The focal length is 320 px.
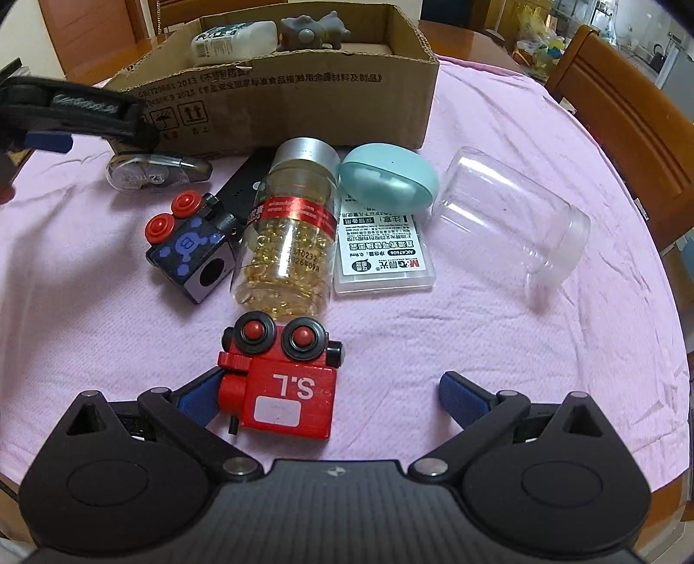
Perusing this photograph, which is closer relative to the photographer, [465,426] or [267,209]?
[465,426]

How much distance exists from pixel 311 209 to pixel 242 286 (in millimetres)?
46

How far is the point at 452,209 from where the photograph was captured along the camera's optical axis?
0.197m

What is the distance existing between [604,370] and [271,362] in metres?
0.197

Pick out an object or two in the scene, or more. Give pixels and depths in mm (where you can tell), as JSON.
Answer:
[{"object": "clear plastic jar", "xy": [512, 217]}, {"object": "teal oval case", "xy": [388, 182], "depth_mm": 168}, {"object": "capsule bottle", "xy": [289, 234], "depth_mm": 137}, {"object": "white labelled case", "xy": [384, 250], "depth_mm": 171}, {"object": "blue-and-black toy car", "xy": [191, 247], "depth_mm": 149}, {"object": "red toy train car", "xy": [280, 382], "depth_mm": 119}]

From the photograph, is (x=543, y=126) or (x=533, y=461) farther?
(x=543, y=126)

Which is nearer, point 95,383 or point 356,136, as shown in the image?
point 95,383

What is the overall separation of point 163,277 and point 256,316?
85 millimetres

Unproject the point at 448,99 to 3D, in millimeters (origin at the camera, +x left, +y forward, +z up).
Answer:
(-112, 267, 200)

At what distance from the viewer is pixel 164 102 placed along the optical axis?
16.7 cm

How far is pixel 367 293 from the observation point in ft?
0.554

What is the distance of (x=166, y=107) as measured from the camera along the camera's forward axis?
0.171 metres

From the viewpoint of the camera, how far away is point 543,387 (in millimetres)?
145

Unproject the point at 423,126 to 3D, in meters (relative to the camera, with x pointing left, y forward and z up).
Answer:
(-0.059, 0.195, 0.118)

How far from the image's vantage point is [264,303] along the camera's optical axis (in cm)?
13.7

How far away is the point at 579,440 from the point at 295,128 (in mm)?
224

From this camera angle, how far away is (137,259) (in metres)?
0.177

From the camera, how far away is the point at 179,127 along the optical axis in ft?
0.617
